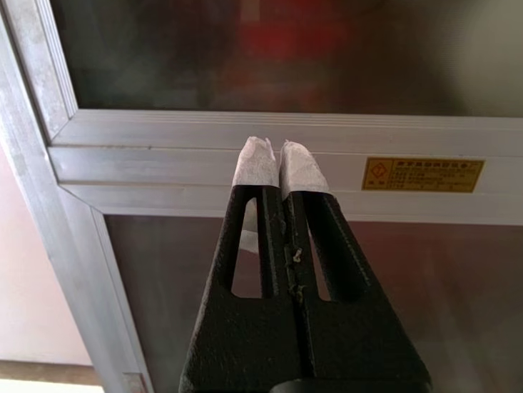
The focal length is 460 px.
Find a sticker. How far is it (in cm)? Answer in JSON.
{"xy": [395, 173], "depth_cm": 37.1}
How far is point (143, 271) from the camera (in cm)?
47.7
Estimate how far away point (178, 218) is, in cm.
42.4
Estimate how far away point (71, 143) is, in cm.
38.2
